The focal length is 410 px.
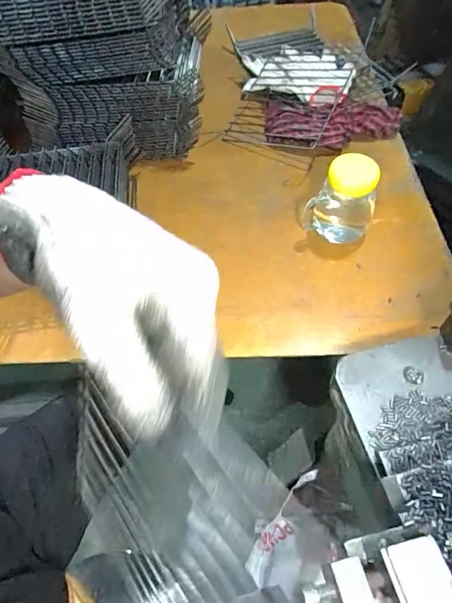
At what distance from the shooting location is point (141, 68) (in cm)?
63.6

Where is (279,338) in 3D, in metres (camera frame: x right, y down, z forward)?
(0.069, 0.047, 0.527)

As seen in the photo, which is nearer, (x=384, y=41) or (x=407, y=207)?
(x=407, y=207)

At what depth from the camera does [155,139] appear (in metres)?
0.727

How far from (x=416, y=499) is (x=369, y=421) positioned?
91 mm

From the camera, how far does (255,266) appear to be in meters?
0.604

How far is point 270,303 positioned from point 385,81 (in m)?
0.555

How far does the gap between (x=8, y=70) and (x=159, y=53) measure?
236mm

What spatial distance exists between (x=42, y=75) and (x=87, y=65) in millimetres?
78

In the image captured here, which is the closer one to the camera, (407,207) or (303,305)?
(303,305)

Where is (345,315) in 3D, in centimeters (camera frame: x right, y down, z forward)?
(15.6, 1.9, 54.1)

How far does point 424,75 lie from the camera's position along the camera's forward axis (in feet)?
6.281

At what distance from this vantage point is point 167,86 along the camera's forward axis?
641 millimetres

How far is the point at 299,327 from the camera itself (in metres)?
0.536

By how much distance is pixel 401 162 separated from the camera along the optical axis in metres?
0.722

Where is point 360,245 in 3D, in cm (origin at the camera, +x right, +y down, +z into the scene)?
(19.8, -8.2, 60.6)

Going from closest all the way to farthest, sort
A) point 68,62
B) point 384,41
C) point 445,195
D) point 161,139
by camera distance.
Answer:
point 68,62 → point 161,139 → point 445,195 → point 384,41

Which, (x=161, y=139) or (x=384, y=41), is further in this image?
(x=384, y=41)

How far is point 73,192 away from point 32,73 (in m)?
0.580

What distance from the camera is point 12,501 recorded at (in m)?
0.419

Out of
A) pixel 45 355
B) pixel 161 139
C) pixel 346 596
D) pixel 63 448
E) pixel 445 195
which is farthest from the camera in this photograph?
pixel 445 195

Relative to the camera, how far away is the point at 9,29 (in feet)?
1.850

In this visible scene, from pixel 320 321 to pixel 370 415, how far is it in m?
0.156
